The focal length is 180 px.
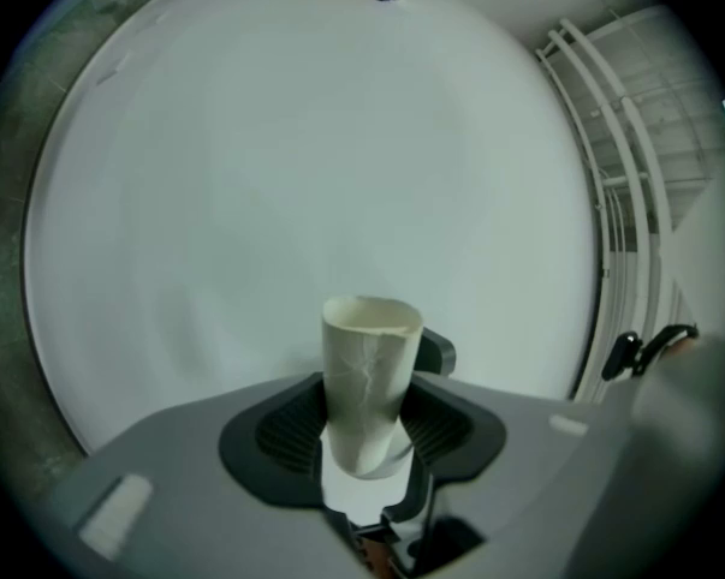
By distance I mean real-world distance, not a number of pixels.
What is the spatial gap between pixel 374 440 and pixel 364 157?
0.307m

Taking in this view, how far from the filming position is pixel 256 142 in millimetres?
180

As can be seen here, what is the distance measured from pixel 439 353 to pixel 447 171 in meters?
0.281

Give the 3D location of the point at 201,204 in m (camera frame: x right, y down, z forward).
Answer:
(-0.206, -0.107, 0.171)

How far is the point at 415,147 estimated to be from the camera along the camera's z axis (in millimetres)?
236

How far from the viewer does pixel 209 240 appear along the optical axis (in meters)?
0.179

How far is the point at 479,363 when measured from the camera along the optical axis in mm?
295

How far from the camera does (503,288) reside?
11.68 inches

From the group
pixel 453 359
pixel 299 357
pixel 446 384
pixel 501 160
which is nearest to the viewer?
pixel 446 384

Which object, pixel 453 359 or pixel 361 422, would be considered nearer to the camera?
pixel 361 422

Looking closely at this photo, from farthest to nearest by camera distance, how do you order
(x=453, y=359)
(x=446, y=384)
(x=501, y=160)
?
1. (x=501, y=160)
2. (x=453, y=359)
3. (x=446, y=384)

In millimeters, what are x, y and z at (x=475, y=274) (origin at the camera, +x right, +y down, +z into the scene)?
(189, -24, 276)

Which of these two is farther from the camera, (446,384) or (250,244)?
(250,244)

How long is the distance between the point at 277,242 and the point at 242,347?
141mm

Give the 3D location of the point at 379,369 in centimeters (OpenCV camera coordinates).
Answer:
(0.8, 3.8, 8.1)

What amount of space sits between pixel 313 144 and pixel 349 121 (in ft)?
0.233

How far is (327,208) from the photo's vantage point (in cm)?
21.3

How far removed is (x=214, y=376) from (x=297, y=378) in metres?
0.197

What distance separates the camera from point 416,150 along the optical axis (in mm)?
237

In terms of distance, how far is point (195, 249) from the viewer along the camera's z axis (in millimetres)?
174

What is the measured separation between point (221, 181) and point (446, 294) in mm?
353

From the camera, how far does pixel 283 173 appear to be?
0.638ft

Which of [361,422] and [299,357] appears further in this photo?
[299,357]
